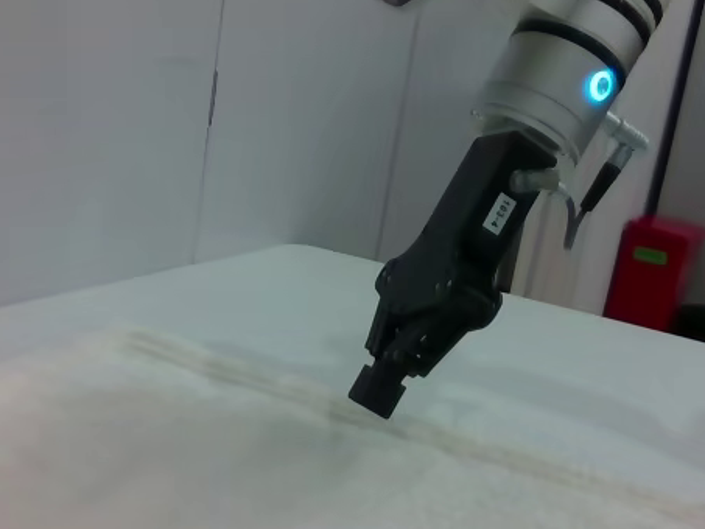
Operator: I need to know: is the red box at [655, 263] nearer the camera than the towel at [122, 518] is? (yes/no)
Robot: no
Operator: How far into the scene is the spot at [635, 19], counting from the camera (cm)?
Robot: around 39 centimeters
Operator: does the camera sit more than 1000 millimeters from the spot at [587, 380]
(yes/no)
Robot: no
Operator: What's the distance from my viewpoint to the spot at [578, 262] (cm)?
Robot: around 234 centimeters
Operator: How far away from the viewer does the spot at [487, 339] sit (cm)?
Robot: around 70 centimeters
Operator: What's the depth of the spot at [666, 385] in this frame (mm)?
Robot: around 657 millimeters
